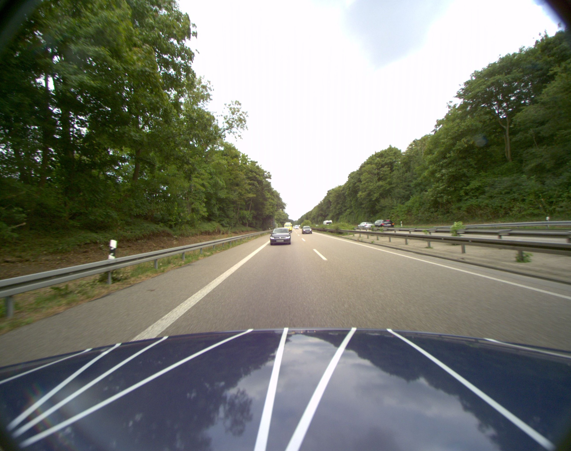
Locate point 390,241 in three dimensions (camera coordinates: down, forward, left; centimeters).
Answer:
(98, 1414, -731)

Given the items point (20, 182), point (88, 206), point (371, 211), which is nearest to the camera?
point (20, 182)

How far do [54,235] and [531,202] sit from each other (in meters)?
35.9

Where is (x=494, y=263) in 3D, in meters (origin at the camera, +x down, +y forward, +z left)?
(1.22, 6.73, -6.99)

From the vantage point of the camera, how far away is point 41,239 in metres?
8.10

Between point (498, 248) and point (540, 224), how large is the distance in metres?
17.0

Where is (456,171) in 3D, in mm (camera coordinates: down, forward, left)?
(-7689, 27391, -23210)

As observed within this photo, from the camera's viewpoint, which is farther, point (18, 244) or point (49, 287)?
point (18, 244)

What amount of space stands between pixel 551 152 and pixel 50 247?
37.5m

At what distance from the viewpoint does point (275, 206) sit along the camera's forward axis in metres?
62.4

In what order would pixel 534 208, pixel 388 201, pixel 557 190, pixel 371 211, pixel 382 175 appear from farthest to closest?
pixel 371 211 > pixel 382 175 > pixel 388 201 > pixel 534 208 > pixel 557 190

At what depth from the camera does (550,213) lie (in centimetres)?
1903

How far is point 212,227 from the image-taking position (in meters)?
23.2

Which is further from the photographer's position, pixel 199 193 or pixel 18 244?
pixel 199 193

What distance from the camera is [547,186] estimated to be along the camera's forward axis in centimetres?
2044

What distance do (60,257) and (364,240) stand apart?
1826 cm

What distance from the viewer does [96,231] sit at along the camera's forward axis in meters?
10.8

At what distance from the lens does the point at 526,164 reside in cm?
2256

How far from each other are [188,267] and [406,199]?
4901 centimetres

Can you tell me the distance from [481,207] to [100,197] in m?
40.4

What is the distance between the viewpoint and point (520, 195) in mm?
20790

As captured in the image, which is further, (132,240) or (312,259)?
(132,240)

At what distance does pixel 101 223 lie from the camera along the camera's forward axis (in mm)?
11435
